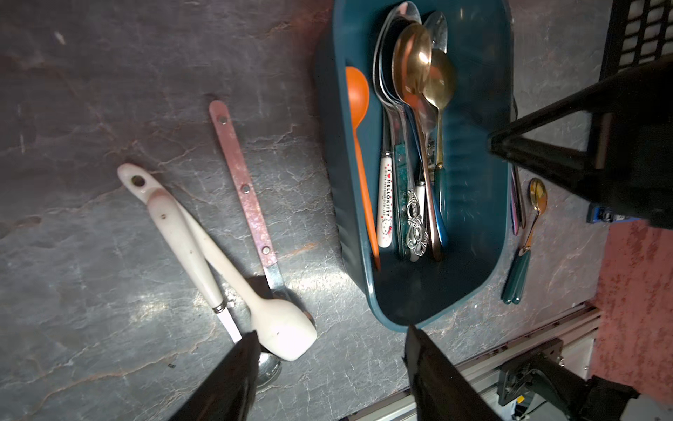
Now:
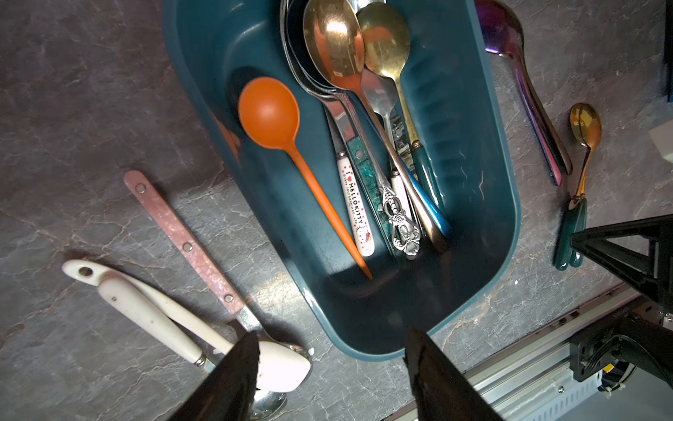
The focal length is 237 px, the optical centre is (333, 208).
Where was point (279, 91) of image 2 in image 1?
[363, 84]
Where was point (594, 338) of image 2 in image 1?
[516, 369]
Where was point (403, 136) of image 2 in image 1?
[433, 156]
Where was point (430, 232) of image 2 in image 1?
[433, 241]
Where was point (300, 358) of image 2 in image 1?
[311, 326]
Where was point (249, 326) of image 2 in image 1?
[274, 284]
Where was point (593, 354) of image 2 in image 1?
[515, 382]
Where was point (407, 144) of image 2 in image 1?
[433, 163]
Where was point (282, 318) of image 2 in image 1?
[299, 286]
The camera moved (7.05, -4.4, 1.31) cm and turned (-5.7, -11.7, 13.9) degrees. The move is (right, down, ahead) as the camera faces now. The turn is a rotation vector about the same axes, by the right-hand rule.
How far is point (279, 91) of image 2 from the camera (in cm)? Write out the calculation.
Same point in image 1: (363, 84)
Lens distortion: small, but non-square pixels can throw off triangulation
Depth by eye ≈ 15.8 cm
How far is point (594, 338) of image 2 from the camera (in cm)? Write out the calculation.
Same point in image 1: (516, 369)
Lens distortion: small, but non-square pixels can throw off triangulation
Depth by eye ≈ 32.9 cm
